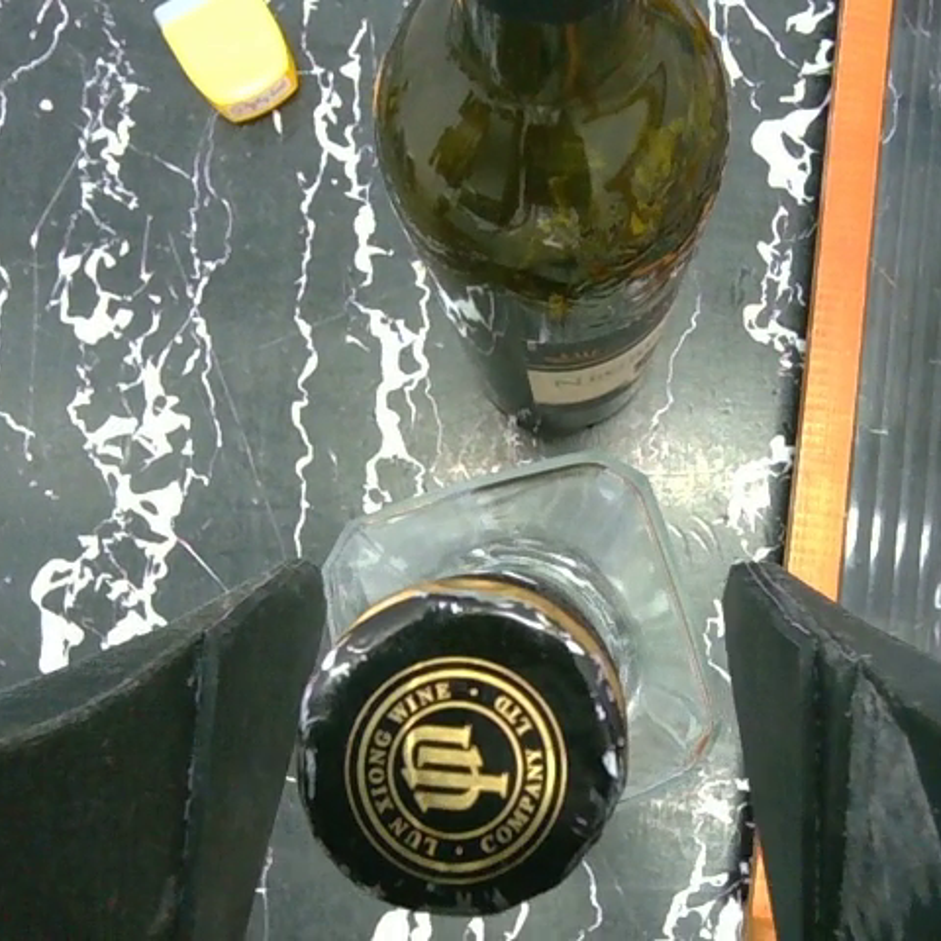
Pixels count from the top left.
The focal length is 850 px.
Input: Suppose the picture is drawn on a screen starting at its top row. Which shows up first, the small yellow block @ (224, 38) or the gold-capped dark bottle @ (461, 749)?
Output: the small yellow block
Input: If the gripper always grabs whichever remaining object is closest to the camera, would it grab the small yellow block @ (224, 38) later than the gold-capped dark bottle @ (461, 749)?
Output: yes
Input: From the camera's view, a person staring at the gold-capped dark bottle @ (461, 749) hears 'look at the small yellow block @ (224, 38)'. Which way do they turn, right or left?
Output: left
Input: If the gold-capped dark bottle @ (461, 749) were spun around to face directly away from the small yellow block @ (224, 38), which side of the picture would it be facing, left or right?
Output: right
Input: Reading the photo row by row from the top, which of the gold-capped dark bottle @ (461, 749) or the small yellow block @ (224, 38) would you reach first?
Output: the small yellow block
